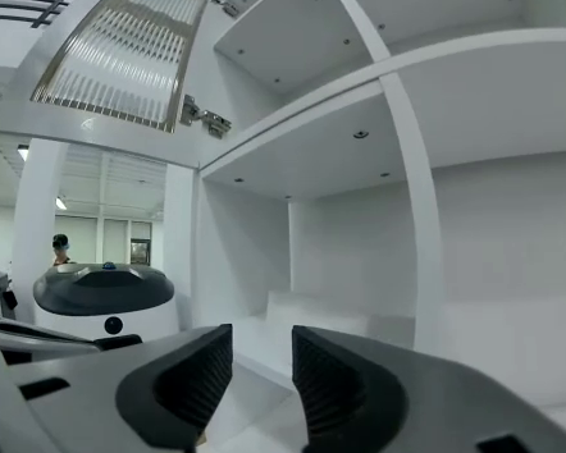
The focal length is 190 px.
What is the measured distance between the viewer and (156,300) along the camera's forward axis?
532 mm

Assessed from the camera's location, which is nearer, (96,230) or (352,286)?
(352,286)

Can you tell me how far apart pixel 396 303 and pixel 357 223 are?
160mm

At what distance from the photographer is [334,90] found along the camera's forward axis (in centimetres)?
14.8

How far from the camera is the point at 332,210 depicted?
1.292 ft

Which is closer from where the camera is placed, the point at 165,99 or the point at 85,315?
the point at 165,99

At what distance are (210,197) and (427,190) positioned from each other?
0.270 metres

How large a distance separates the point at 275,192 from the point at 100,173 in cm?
395.0

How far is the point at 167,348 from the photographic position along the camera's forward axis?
0.220 feet

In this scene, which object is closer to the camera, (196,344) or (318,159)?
(196,344)

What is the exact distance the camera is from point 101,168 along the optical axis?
2370 mm

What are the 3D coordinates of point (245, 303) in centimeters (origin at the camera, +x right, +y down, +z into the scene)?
(-6.5, 13.6, 31.9)

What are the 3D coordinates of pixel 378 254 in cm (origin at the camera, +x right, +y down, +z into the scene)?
(17.1, 4.8, 33.2)

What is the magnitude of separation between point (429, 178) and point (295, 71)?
0.492 metres

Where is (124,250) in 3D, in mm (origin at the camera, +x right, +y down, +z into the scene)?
(-5216, 738, 5153)

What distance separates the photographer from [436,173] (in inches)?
11.37

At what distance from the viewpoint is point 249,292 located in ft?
1.080

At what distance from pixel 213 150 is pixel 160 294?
0.529 metres

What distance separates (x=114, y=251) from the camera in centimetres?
488.0

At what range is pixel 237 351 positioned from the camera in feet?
0.646

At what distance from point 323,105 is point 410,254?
271 millimetres

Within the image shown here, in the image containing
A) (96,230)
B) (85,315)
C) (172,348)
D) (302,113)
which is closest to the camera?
(172,348)

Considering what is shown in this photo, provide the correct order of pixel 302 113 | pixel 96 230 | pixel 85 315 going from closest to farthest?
pixel 302 113 → pixel 85 315 → pixel 96 230
